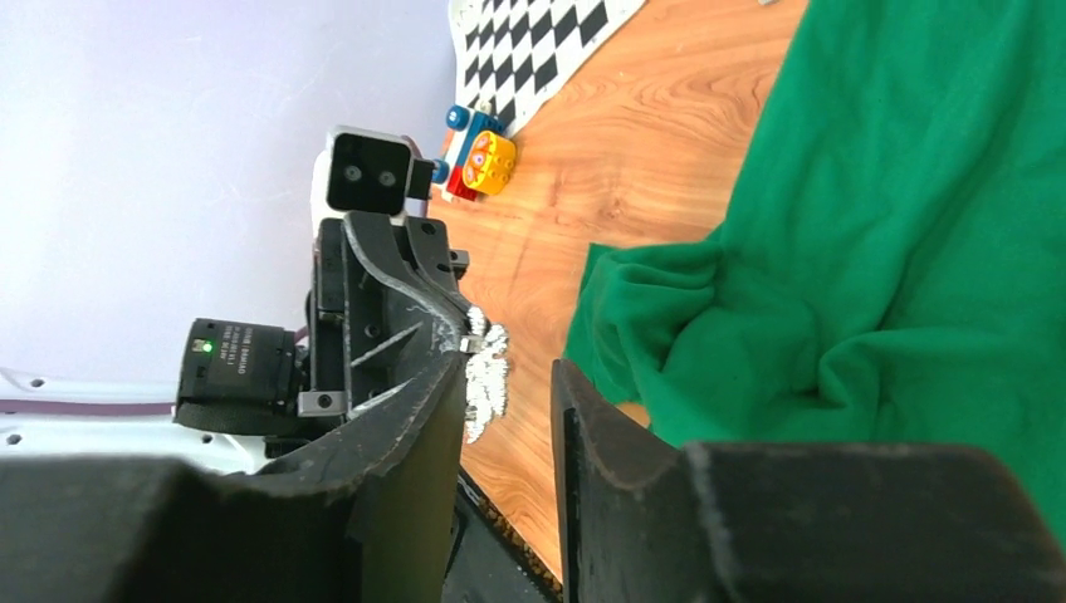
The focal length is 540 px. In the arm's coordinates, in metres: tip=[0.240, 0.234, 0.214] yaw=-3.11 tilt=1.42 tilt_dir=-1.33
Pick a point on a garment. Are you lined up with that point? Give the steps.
Garment: at (856, 319)
Going straight down, the gripper lands at: (743, 418)
Gap right in the image ~ 0.025 m
Gap up in the image ~ 0.051 m
Image right, in the arm's axes = (cos(yaw), sin(yaw)) = (cos(-3.11), sin(-3.11)) = (-1.000, -0.032)
Image up, in the arm's axes = (-sin(yaw), cos(yaw)) = (0.032, -1.000)
Move = gap right * image right + gap up * image up = 0.025 * (-1.000, -0.032) + 0.051 * (0.032, -1.000) = (-0.023, -0.052) m
Goal = tip + move = (0.240, 0.234) + (-0.023, -0.052) = (0.217, 0.182) m
Length of the move = sqrt((-0.023)**2 + (-0.052)**2) = 0.057 m
Lined up (within 0.02 m)? 0.057 >= 0.02, so no
